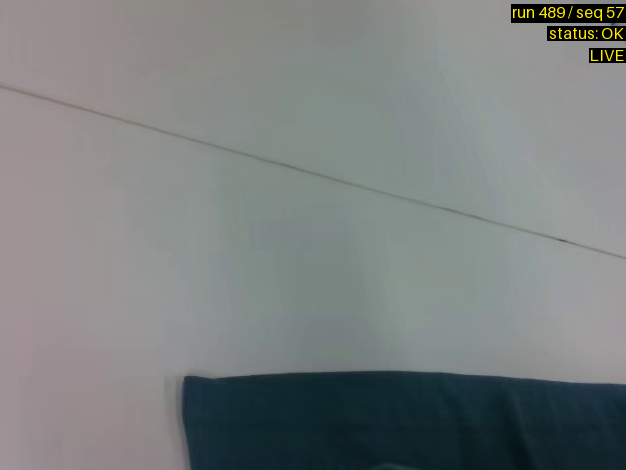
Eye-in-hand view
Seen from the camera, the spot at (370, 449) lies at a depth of 313 millimeters.
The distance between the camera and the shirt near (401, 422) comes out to 334 millimeters.
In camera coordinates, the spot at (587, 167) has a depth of 671 millimeters.
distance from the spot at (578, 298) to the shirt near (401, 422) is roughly 253 millimeters
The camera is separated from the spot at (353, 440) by 310 millimeters.
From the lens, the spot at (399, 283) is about 401 millimeters away.
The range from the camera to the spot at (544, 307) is 472 millimeters.
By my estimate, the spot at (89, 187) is 320 millimeters from the camera.
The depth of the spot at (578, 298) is 507 millimeters.
